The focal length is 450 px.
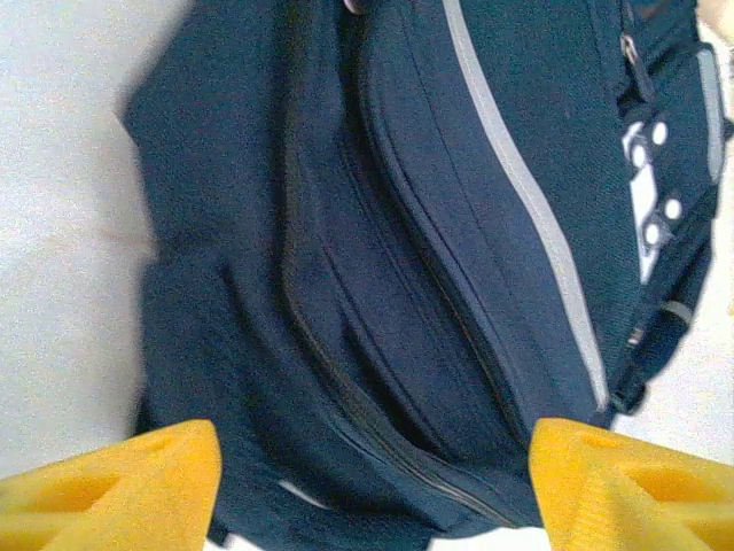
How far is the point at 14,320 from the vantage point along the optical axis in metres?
0.139

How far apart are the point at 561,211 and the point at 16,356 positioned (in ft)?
0.737

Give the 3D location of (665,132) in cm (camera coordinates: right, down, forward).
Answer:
(20.5, -9.8, 30.7)

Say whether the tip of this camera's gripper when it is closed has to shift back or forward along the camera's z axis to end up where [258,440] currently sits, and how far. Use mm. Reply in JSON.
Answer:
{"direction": "forward", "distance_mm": 60}

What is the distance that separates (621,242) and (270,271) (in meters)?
0.207

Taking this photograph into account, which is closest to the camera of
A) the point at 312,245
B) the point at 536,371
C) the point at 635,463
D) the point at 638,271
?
the point at 635,463

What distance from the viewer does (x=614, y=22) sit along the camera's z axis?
24.9cm

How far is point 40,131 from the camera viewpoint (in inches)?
5.66

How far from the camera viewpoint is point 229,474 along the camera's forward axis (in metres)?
0.148

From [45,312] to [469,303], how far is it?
143 mm

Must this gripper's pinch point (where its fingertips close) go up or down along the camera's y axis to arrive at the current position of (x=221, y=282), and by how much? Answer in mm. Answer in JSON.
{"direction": "up", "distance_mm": 32}

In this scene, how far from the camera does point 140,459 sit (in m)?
0.074

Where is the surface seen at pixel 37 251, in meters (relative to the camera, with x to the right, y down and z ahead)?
(-0.106, -0.007, 0.143)

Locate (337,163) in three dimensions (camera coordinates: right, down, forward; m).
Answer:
(-0.010, -0.036, 0.146)

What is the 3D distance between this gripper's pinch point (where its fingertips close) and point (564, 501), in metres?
0.037

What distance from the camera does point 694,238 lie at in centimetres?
35.5

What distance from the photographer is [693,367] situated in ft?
1.567

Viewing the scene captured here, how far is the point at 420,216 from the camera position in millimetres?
152

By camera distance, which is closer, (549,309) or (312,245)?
(312,245)

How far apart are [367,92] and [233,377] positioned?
3.97 inches

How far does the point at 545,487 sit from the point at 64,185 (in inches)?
6.45

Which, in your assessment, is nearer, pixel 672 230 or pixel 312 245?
pixel 312 245

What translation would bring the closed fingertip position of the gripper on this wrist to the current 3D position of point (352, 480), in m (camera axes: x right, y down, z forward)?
(-0.007, 0.043, 0.077)

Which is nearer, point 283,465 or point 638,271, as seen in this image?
point 283,465

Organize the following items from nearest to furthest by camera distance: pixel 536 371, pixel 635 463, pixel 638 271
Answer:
pixel 635 463, pixel 536 371, pixel 638 271

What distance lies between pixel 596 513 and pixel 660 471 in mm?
13

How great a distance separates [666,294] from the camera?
343 mm
